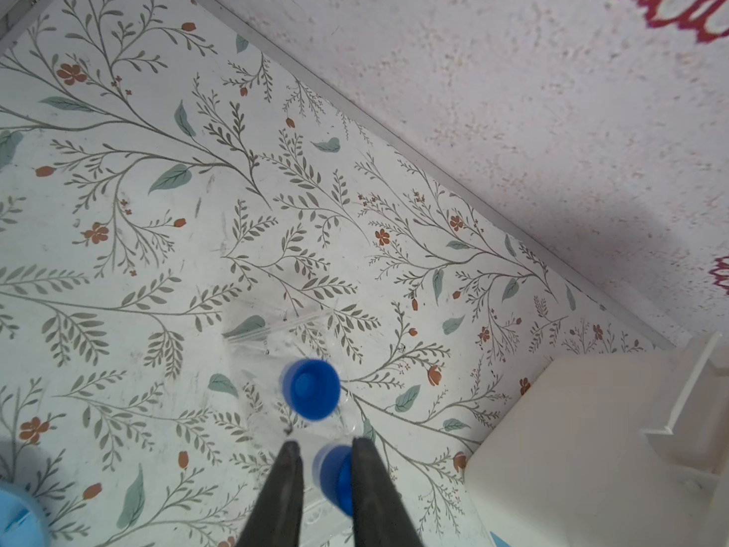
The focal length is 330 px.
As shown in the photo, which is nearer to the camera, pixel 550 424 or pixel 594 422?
pixel 594 422

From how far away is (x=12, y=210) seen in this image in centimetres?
18.5

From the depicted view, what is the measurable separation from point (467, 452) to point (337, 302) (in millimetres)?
181

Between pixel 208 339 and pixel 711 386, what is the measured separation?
1.070ft

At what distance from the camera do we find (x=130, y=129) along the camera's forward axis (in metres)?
0.223

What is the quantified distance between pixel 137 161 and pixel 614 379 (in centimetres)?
40.6

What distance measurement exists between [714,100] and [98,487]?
473 mm

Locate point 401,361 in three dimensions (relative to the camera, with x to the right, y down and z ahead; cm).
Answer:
(3.0, 7.2, 30.2)

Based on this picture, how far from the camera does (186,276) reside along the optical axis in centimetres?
22.7

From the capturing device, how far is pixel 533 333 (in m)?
0.387

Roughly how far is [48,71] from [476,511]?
1.522 ft

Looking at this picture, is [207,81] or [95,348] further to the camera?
[207,81]

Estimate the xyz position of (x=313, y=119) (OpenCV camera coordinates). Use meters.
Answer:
(-0.048, -0.131, 0.297)

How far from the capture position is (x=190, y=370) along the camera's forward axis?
8.66 inches

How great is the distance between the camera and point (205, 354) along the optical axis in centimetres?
22.6

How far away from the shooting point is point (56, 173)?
7.80 inches

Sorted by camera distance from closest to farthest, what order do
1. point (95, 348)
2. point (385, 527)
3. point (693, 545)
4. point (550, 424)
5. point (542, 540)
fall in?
point (385, 527)
point (693, 545)
point (95, 348)
point (542, 540)
point (550, 424)

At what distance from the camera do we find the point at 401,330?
1.007ft

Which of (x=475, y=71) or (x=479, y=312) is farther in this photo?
(x=479, y=312)

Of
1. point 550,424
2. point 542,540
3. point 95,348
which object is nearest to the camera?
point 95,348

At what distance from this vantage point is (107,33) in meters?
0.225

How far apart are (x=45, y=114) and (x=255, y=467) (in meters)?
0.266

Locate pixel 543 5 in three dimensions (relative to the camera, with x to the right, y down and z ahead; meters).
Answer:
(0.118, -0.168, 0.235)
